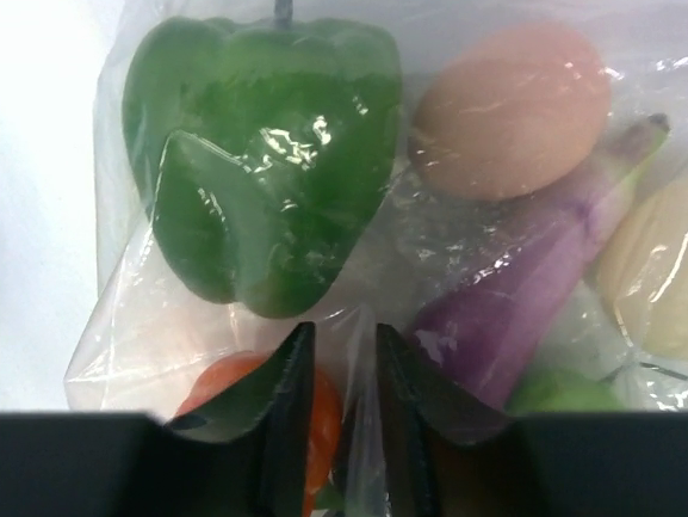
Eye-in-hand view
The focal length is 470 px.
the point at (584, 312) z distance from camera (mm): 168
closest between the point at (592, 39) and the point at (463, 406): point at (463, 406)
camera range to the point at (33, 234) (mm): 216
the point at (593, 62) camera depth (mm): 149
